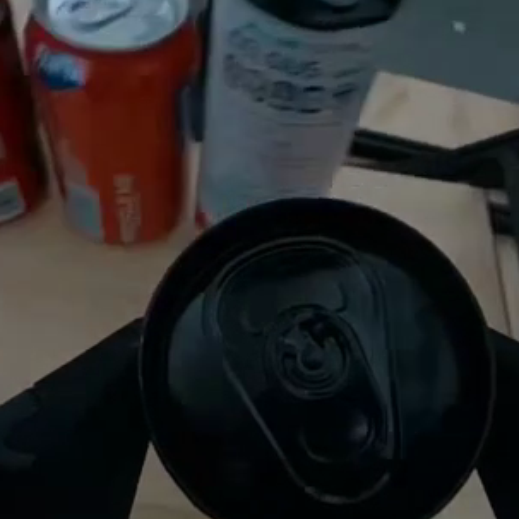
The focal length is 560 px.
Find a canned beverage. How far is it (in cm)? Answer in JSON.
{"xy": [110, 40], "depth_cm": 18.7}
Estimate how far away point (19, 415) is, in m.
0.067
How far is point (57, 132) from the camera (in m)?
0.219
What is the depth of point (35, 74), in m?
0.199
